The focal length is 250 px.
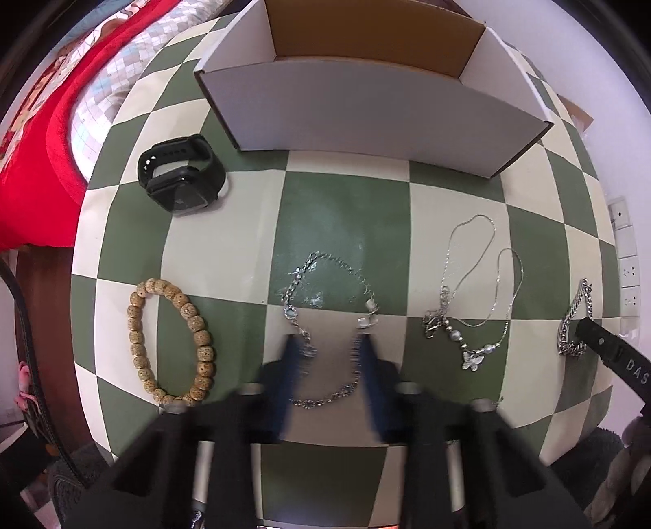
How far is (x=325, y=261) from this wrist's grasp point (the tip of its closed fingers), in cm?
4.3

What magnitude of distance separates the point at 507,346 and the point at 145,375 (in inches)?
9.44

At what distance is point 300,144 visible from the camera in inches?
5.39

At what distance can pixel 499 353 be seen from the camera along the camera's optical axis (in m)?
0.127

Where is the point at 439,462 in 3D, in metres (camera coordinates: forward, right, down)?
(0.046, 0.029, 0.048)

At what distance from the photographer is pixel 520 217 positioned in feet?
0.452

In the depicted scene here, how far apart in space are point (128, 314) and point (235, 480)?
0.466 feet

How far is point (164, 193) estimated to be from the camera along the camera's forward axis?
4.55 inches

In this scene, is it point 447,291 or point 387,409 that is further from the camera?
point 447,291

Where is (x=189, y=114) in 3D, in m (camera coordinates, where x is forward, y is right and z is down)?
(0.152, -0.115, -0.134)

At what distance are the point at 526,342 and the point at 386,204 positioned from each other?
0.136 meters

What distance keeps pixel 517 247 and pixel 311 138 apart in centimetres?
15.4

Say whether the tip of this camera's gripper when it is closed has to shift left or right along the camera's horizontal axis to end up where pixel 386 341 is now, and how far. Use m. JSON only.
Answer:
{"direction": "right", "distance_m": 0.032}

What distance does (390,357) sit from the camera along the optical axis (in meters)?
0.128

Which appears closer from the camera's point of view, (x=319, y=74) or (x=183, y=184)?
(x=319, y=74)

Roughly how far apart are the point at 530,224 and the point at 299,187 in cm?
16.8

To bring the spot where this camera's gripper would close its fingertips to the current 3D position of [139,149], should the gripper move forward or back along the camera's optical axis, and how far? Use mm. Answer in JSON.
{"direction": "forward", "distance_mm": 19}

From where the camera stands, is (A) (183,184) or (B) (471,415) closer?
(B) (471,415)

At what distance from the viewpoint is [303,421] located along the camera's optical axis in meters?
0.124

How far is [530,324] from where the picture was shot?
12.8 cm

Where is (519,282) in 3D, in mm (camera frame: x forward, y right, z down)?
(132, 130, 4)

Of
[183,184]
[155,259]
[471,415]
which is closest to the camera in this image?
[471,415]

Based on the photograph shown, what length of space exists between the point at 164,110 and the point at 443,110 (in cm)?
22.7

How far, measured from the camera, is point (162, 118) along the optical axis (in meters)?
0.153

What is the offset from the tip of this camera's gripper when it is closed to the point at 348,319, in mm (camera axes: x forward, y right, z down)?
(1, 12, -12)

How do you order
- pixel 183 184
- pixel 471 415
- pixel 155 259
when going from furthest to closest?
pixel 155 259 > pixel 183 184 > pixel 471 415

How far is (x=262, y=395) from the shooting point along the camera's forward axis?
78 mm
